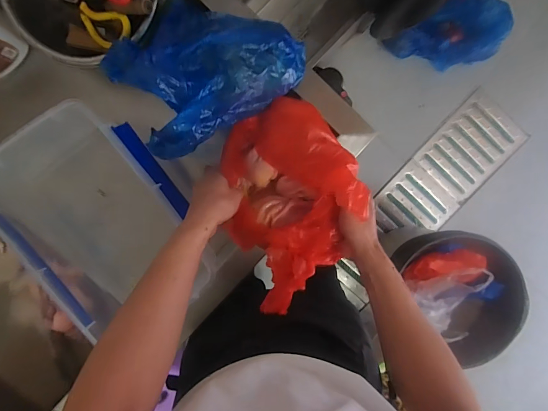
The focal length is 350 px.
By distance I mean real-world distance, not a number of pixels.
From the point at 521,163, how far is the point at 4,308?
1.899 m

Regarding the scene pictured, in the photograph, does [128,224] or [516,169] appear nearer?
[128,224]

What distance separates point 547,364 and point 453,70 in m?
1.312

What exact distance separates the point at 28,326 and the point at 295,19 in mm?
1105

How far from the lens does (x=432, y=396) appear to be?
1.465ft

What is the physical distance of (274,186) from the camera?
2.077 feet

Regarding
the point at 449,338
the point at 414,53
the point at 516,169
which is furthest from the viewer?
the point at 516,169

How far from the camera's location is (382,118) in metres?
1.375

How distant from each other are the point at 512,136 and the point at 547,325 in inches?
32.86

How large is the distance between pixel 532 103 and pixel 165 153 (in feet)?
5.579

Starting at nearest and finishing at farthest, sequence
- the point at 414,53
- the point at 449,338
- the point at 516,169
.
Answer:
the point at 449,338 < the point at 414,53 < the point at 516,169

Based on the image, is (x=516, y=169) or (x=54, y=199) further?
(x=516, y=169)

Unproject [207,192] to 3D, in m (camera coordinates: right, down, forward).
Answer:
(-0.093, -0.018, 0.505)

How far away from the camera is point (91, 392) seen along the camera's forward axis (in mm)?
338

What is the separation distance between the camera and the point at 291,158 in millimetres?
556

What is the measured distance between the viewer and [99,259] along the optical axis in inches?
29.57

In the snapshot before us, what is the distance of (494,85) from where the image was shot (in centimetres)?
160.5

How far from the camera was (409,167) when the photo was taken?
1425 mm

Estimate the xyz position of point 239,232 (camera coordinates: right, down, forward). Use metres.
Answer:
(-0.054, 0.043, 0.572)

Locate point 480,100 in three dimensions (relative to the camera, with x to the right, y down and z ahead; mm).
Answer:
(860, -436, 1424)

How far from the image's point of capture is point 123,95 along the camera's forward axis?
65.2cm

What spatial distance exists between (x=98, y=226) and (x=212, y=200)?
352 mm
